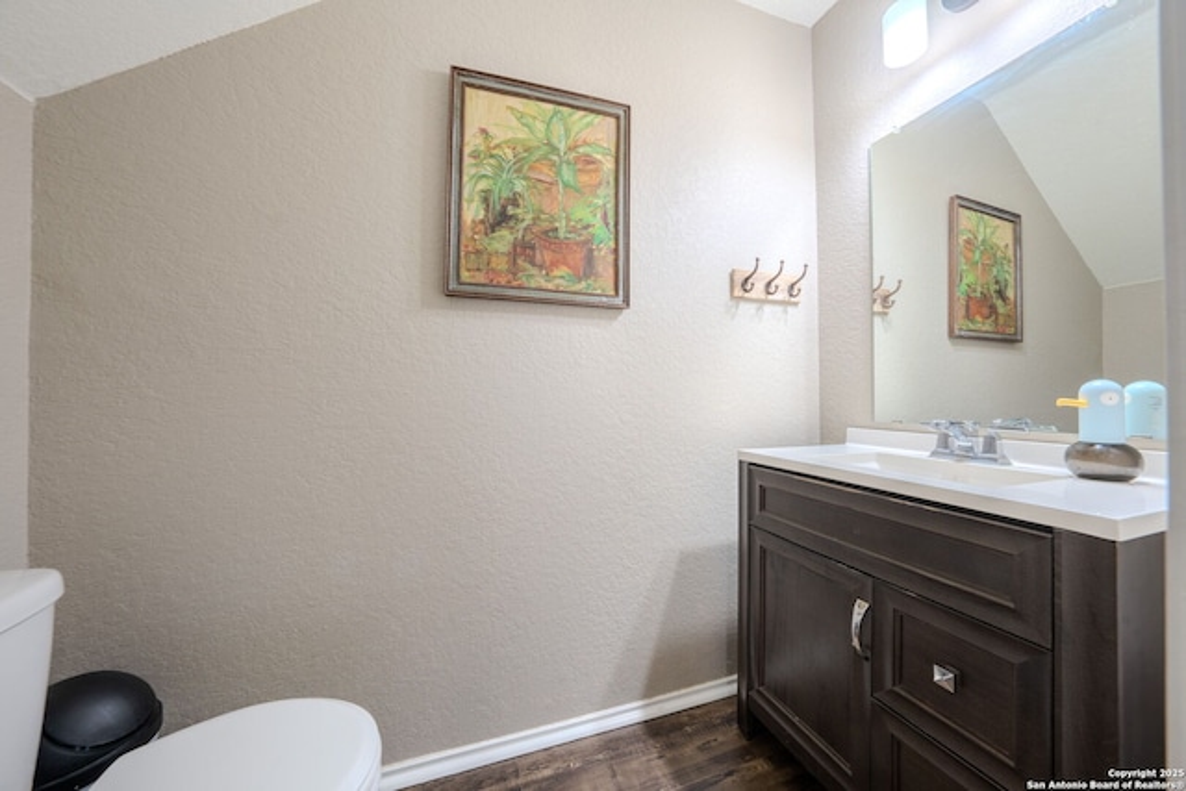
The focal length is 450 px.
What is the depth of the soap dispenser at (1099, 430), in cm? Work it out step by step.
Edges: (1099, 379), (1099, 480)
Actual size ≈ 21.6 cm
Size in pixels = 480 - 379 = 101 px
Depth = focal length · actual size / size in pixels = 450 · 21.6 / 101 = 96.2 cm
